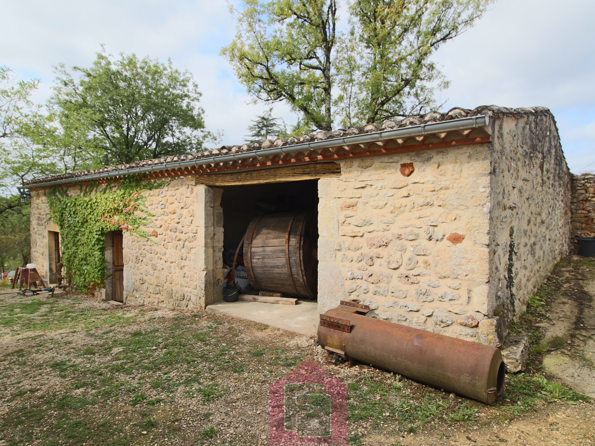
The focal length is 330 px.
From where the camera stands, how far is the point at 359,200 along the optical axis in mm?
4128

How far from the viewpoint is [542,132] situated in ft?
18.6

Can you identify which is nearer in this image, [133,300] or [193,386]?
[193,386]

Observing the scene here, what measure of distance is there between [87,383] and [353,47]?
1529 centimetres

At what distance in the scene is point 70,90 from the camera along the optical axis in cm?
1731

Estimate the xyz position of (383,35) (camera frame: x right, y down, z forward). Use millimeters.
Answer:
(3390, -7376, 13076)

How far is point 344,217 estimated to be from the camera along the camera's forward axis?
427 cm

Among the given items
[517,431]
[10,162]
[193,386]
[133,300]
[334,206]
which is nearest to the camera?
[517,431]

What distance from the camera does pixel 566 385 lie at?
3.01m

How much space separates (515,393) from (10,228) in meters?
26.8

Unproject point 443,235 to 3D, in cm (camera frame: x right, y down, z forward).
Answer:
(156, 13, 351)

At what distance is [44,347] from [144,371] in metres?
1.91

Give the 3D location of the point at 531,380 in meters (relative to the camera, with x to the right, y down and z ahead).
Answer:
(2.23, 1.50, 3.09)

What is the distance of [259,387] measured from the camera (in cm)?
321

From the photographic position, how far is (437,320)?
140 inches

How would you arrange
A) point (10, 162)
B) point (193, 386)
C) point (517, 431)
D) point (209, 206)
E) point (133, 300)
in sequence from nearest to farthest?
point (517, 431)
point (193, 386)
point (209, 206)
point (133, 300)
point (10, 162)

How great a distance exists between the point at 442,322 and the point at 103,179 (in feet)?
23.8

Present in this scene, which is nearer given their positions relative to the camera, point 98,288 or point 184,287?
point 184,287

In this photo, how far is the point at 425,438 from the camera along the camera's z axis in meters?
2.40

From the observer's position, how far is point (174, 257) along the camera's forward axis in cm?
633

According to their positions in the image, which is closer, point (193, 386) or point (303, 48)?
point (193, 386)

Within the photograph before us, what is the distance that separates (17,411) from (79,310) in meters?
4.18

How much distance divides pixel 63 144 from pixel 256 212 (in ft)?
32.6
